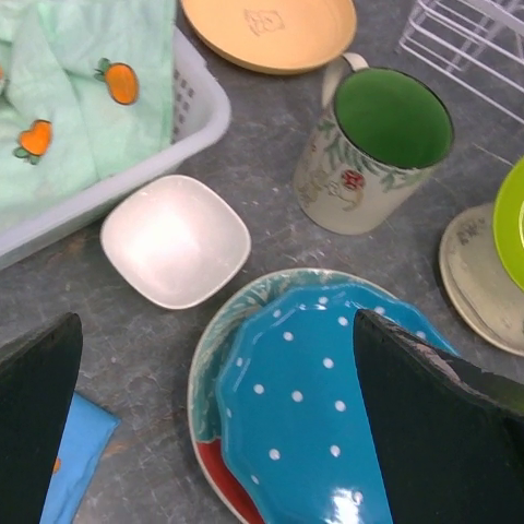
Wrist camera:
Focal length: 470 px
Suppose two copies of the square white bowl seen at [177, 242] slid sideways at the same speed in opposite directions. Which way, right or left, is the one that exits the photo first going? -> left
Cutting the print down the middle and keeping only the left piece, would you still have most of the blue cloth seen at [90, 420]? -> yes
